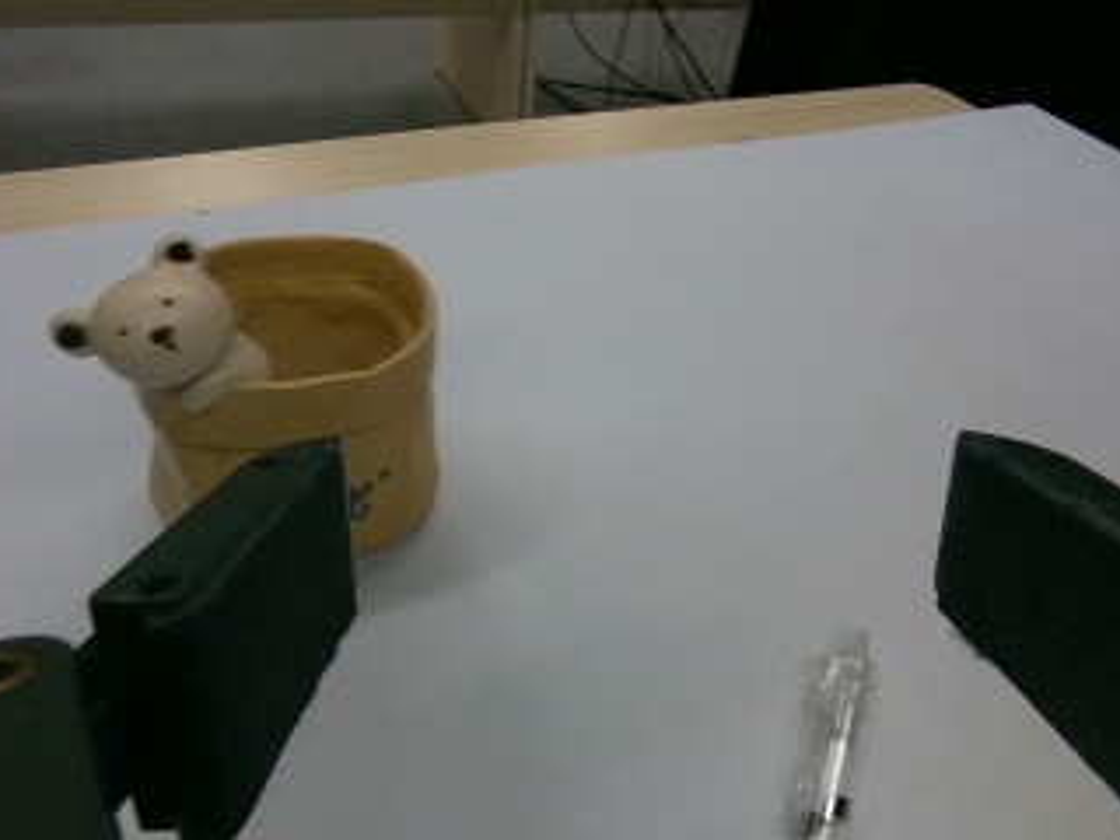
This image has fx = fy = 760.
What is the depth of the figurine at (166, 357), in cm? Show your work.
Real span ≈ 3.2 cm
Endpoints: (120, 282), (199, 410)
Span in pixels = √((199 − 120)² + (410 − 282)²) = 150 px
Distance = focal length × real span / span in pixels = 760 × 3.2 / 150 = 16.2 cm
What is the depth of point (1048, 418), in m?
0.325
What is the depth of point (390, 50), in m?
2.200
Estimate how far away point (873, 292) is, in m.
0.378
